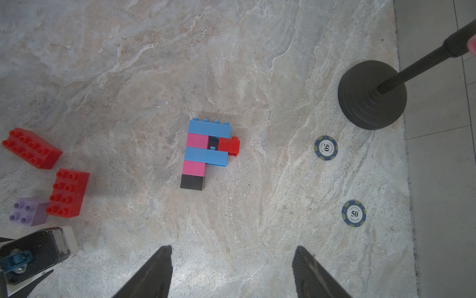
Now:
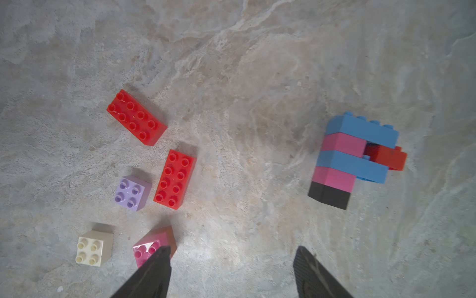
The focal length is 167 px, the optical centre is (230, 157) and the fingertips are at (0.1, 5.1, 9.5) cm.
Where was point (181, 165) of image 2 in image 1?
[67, 179]
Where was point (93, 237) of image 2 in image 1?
out of view
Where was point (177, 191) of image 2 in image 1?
[65, 201]
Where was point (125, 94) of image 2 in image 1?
[19, 131]
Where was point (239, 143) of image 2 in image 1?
[124, 154]
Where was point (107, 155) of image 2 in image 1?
[10, 183]
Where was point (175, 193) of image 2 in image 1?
[64, 203]
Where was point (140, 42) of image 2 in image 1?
[36, 89]
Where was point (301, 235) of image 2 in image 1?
[184, 221]
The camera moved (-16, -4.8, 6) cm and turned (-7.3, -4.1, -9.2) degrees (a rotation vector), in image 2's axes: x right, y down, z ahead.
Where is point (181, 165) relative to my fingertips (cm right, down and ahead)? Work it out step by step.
In image 1: (67, 179)
Lens distortion: small
Corrected for the turn = (67, 179) rotated by (7.3, 4.1, 9.2) degrees = (89, 133)
Disparity in x = 89 − 181 = -92 px
Pixels from centre = 89 − 230 = -141 px
Depth = (focal length × move right − pixels from centre × move ahead) ÷ disparity = (167 × (-16) − (-141) × 6) ÷ (-92) = (-2672 − (-846)) ÷ (-92) = -1826 ÷ (-92) = 19.8 cm
Right of the camera ≈ -5.9 cm
Down from the camera ≈ 0.8 cm
From the fingertips = (right, down, depth) − fingertips = (-5.9, 0.8, 19.8) − (0.1, 5.1, 9.5) = (-6.0, -4.3, 10.3) cm
Between the fingers? no
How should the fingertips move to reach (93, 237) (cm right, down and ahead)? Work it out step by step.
In image 1: out of view, so can't triangulate
Depth ≈ 21.1 cm
Right of the camera ≈ -17.4 cm
Down from the camera ≈ 9.4 cm
From the fingertips = (right, down, depth) − fingertips = (-17.4, 9.4, 21.1) − (0.1, 5.1, 9.5) = (-17.5, 4.3, 11.6) cm
Between the fingers? no
